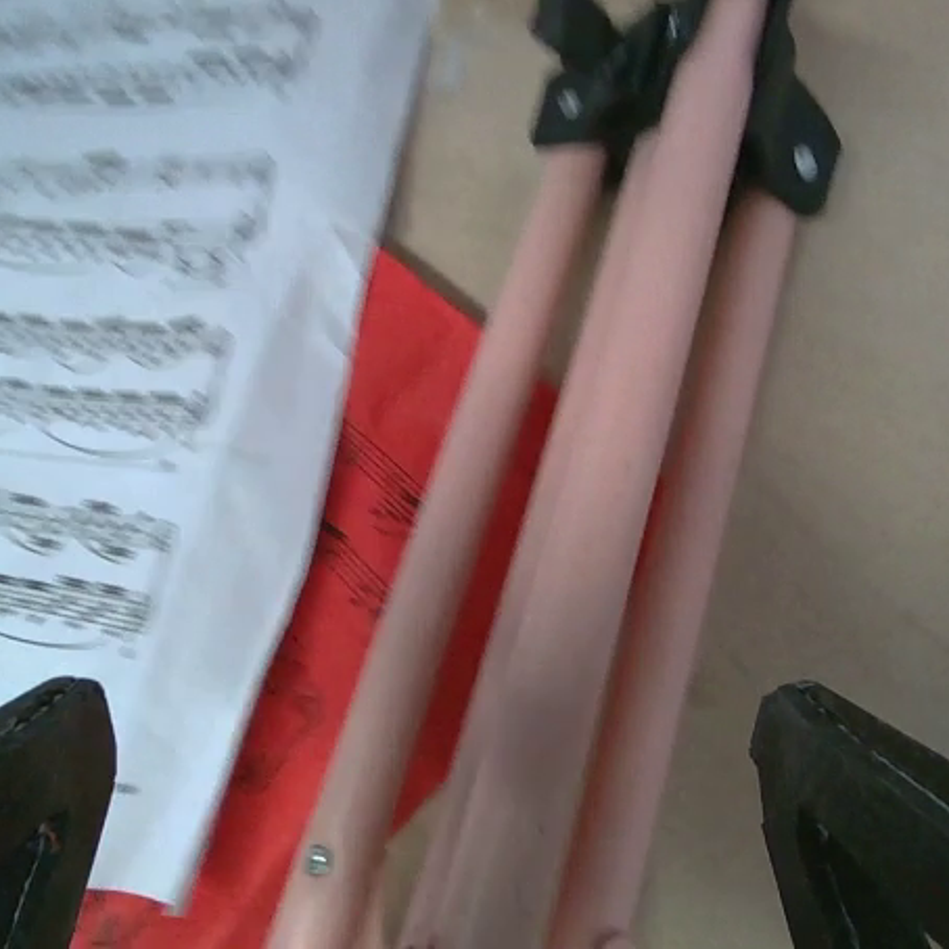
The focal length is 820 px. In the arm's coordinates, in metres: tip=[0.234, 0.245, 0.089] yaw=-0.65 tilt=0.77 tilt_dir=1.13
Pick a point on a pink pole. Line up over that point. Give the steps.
Pink pole: pixel (322, 912)
Where the gripper would land: (505, 711)
Error right in the image ≈ -0.027 m
Error up in the image ≈ -0.032 m
Image right, in the arm's axes = (cos(yaw), sin(yaw)) = (cos(-0.65), sin(-0.65)) = (0.796, -0.605)
Image up, in the arm's axes = (-sin(yaw), cos(yaw)) = (0.605, 0.796)
Move = error right · image right + error up · image up = -0.027 · (0.796, -0.605) + (-0.032) · (0.605, 0.796) = (-0.041, -0.009) m
Target = tip + move = (0.234, 0.245) + (-0.041, -0.009) = (0.193, 0.236) m
Length of the move = √((-0.041)² + (-0.009)²) = 0.042 m
Lined up to begin with (within 0.02 m)? 0.042 ≥ 0.02, so no
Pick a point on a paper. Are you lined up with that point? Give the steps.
Paper: pixel (76, 180)
Where the gripper would land: (505, 711)
Error right in the image ≈ -0.113 m
Error up in the image ≈ 0.134 m
Image right, in the arm's axes = (cos(yaw), sin(yaw)) = (cos(-0.65), sin(-0.65)) = (0.796, -0.605)
Image up, in the arm's axes = (-sin(yaw), cos(yaw)) = (0.605, 0.796)
Move = error right · image right + error up · image up = -0.113 · (0.796, -0.605) + 0.134 · (0.605, 0.796) = (-0.009, 0.175) m
Target = tip + move = (0.234, 0.245) + (-0.009, 0.175) = (0.225, 0.420) m
Length of the move = √((-0.009)² + 0.175²) = 0.175 m
Lined up (within 0.02 m)? 0.175 ≥ 0.02, so no
